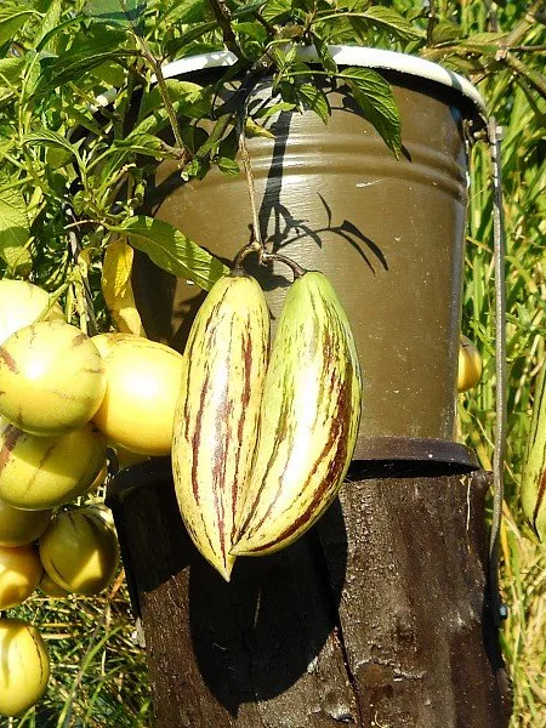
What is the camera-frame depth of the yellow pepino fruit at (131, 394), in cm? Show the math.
Opposite edges: (136, 336), (136, 454)
True size parallel to the image plane ≈ 7.4 cm
Apparent size = 454 - 336 = 118 px
Focal length ≈ 980 px
Depth = focal length × true size / apparent size = 980 × 7.4 / 118 = 61.5 cm
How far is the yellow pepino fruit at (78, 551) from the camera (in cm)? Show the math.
Opposite edges: (81, 507), (81, 595)
True size parallel to the image plane ≈ 7.0 cm
Apparent size = 595 - 507 = 88 px
Depth = focal length × true size / apparent size = 980 × 7.0 / 88 = 78.0 cm
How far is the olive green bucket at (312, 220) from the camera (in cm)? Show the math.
Opposite edges: (363, 47), (363, 440)
True size parallel to the image plane ≈ 30.6 cm
Apparent size = 440 - 47 = 393 px
Depth = focal length × true size / apparent size = 980 × 30.6 / 393 = 76.3 cm
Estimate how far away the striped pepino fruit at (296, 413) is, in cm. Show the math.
Opposite edges: (319, 272), (265, 555)
True size parallel to the image plane ≈ 16.4 cm
Apparent size = √((319 - 265)² + (555 - 272)²) = 288 px
Depth = focal length × true size / apparent size = 980 × 16.4 / 288 = 55.8 cm
